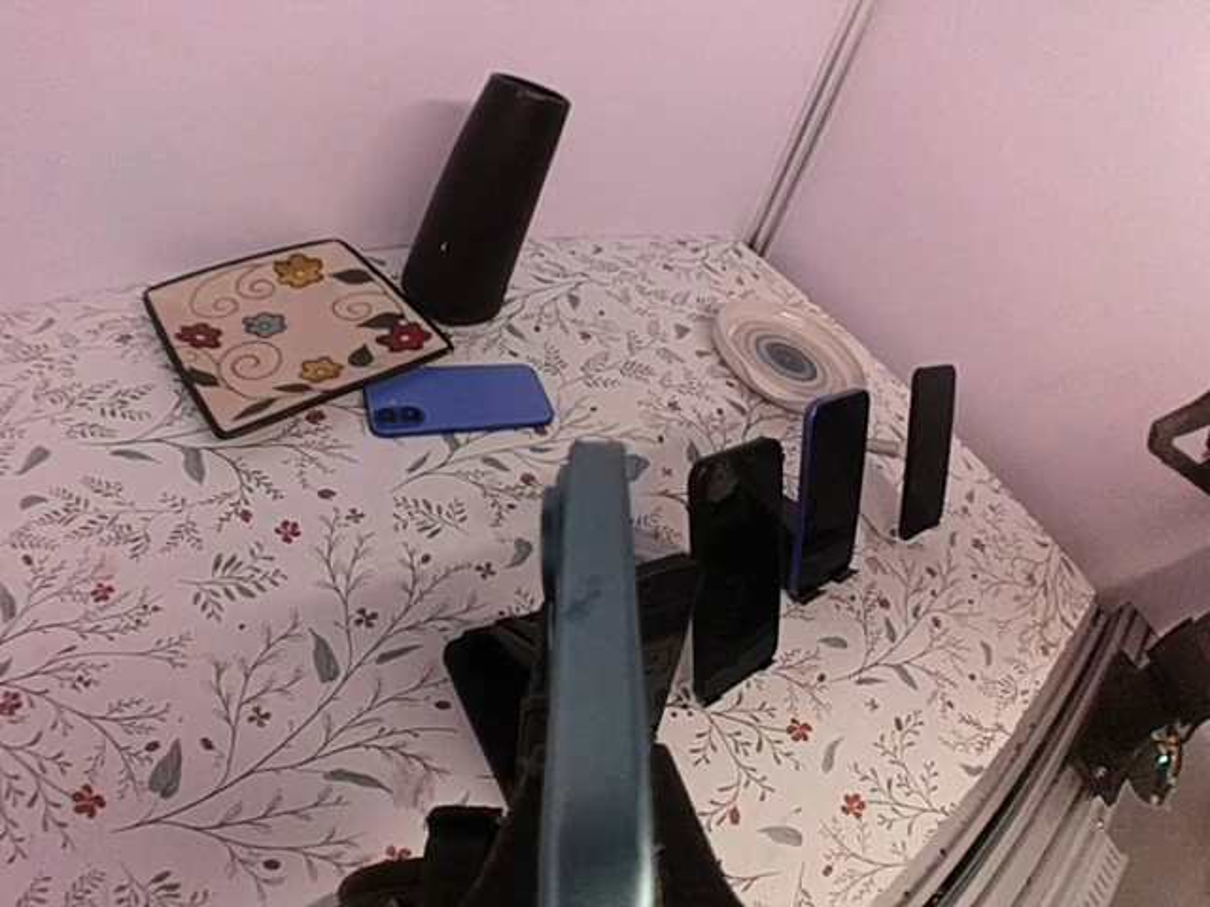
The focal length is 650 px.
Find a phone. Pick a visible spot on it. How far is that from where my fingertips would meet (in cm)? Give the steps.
Where the fingertips would meet: at (600, 770), depth ≈ 9.4 cm
Phone: at (439, 397), depth ≈ 49.0 cm
Forward = object depth - fingertip depth = 49.0 - 9.4 = 39.6 cm
Right of the fingertips ≈ -12.4 cm
Down from the fingertips ≈ -8.8 cm
Total distance = √(forward² + right² + down²) = √(39.6² + (-12.4)² + (-8.8)²) = 42.4 cm
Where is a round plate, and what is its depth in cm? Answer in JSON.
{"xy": [783, 354], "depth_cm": 68.4}
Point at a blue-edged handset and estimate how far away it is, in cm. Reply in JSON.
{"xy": [838, 420], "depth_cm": 41.1}
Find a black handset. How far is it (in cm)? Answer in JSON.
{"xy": [934, 382], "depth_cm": 48.5}
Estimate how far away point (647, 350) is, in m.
0.629
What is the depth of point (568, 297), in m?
0.659
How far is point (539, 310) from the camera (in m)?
0.626
